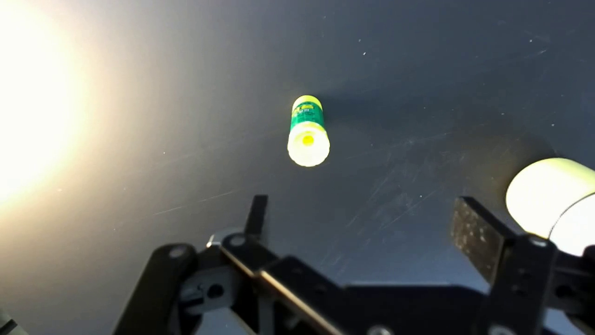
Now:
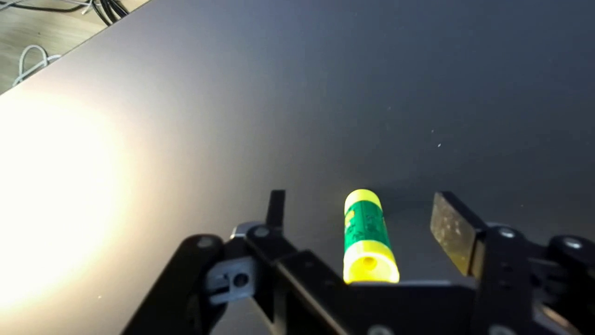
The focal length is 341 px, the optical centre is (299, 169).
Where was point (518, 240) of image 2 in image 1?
on the gripper
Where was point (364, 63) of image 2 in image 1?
out of view
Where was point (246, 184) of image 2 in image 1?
[196, 84]
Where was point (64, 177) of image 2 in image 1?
[10, 72]
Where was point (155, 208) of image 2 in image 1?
[109, 105]
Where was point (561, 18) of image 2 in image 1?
out of view
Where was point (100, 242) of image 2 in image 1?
[55, 138]
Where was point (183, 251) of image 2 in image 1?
on the gripper
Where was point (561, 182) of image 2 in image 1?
[455, 89]
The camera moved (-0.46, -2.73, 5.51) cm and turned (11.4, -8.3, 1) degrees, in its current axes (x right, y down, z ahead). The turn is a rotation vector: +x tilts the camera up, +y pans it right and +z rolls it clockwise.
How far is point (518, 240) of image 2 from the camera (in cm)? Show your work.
In image 1: it moves with the camera, so can't triangulate
Estimated depth ≈ 11.7 cm
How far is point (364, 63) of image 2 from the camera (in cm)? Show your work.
In image 1: out of view, so can't triangulate
Estimated depth ≈ 27.6 cm
